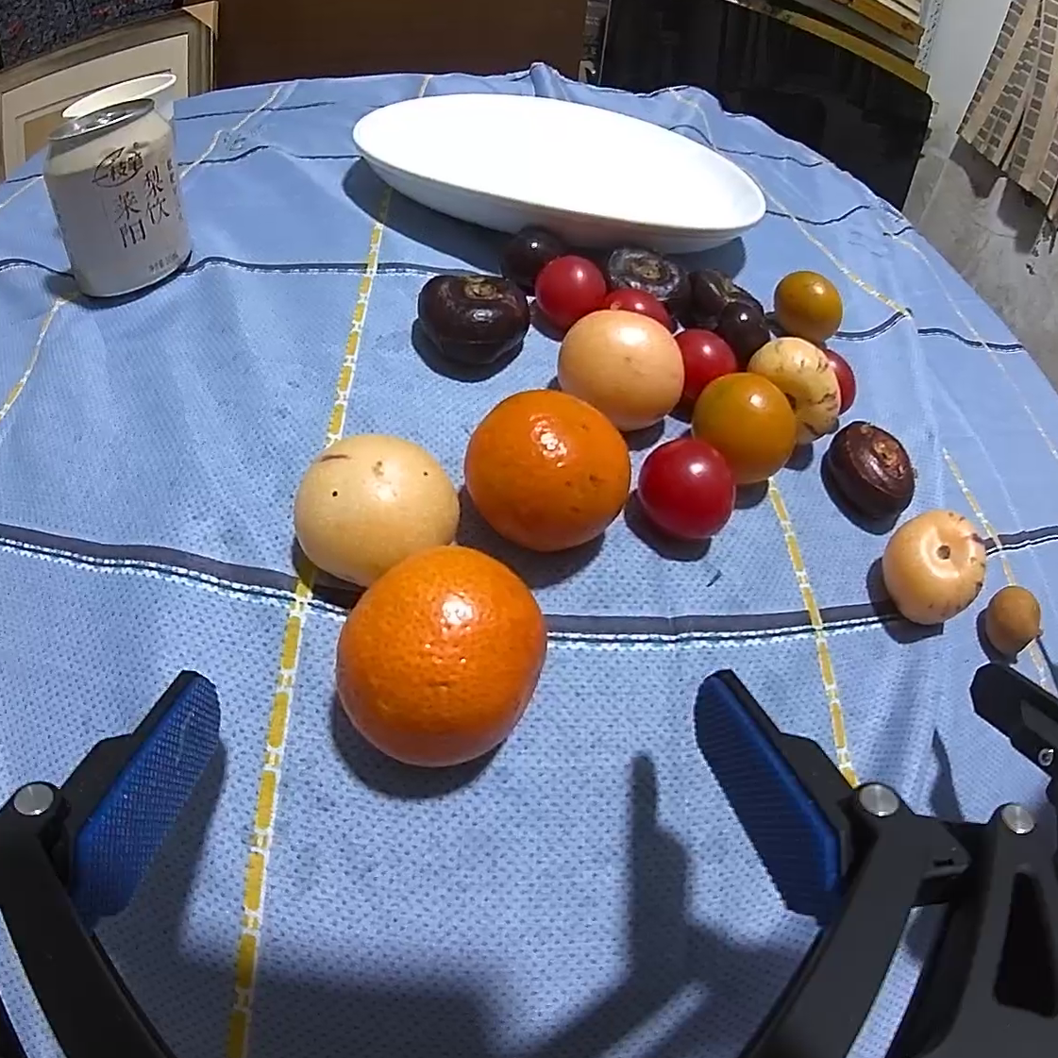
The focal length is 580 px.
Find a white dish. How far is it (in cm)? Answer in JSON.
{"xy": [559, 165], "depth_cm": 34.3}
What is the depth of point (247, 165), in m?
0.332
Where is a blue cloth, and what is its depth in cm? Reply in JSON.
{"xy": [87, 462], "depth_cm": 17.5}
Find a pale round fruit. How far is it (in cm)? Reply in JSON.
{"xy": [377, 508], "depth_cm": 13.7}
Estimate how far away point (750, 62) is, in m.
1.635
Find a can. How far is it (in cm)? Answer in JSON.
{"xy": [119, 196], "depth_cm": 19.4}
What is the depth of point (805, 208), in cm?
38.3
